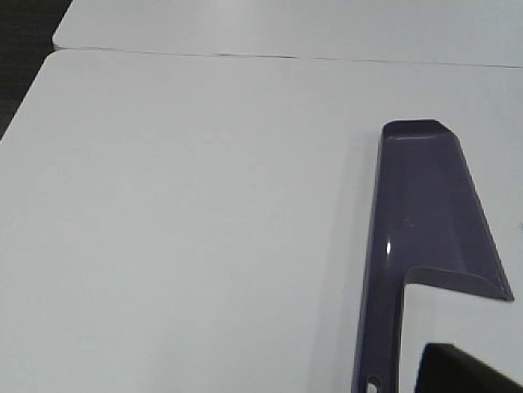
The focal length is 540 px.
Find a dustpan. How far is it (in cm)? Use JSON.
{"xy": [422, 251], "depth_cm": 45.5}
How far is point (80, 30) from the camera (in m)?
0.703
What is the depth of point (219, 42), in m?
0.683
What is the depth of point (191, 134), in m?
0.566
